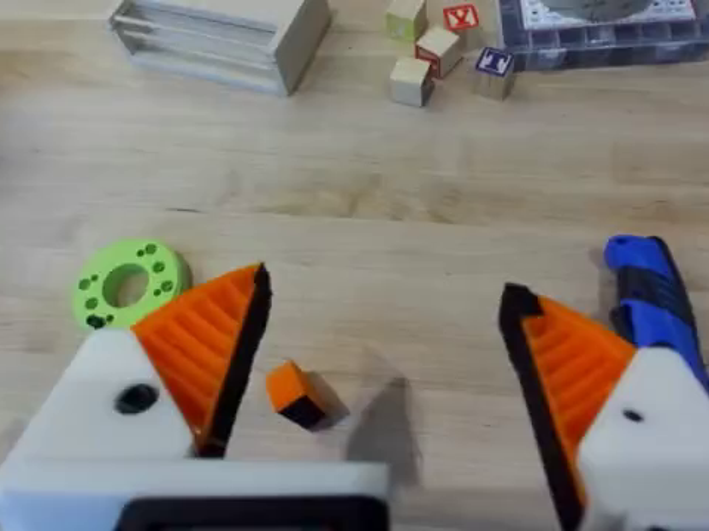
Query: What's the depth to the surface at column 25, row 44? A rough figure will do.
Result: Around 60 cm.
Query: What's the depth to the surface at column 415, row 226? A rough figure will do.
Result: Around 44 cm.
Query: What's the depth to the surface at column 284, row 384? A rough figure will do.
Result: Around 32 cm.
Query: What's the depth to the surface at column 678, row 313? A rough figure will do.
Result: Around 35 cm.
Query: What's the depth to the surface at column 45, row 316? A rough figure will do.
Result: Around 45 cm.
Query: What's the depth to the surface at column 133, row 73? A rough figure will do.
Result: Around 56 cm.
